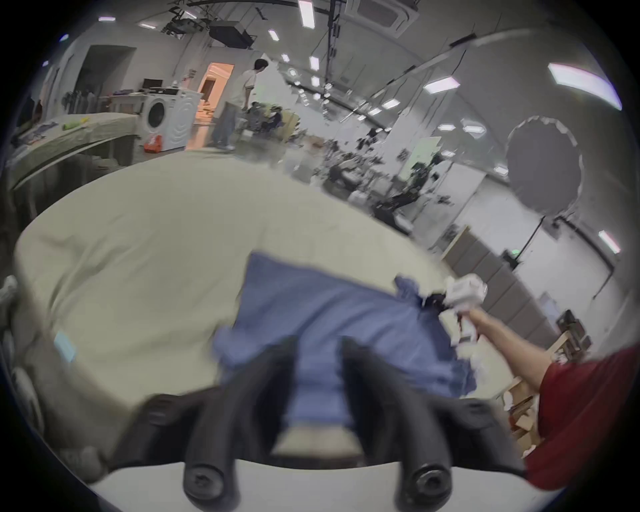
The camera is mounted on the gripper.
Q: Okay, the surface at [271, 144] versus the surface at [467, 173]: which one's closer to the camera?
A: the surface at [467, 173]
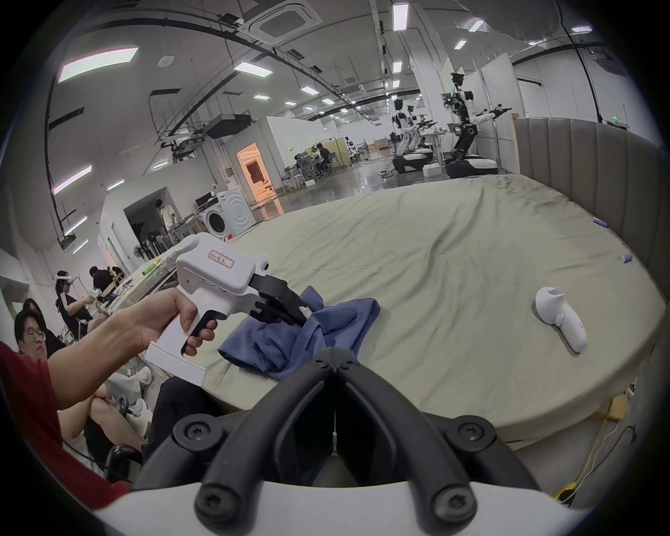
Q: Okay, the surface at [202, 216] versus the surface at [217, 335]: which one's closer to the camera?
A: the surface at [217, 335]
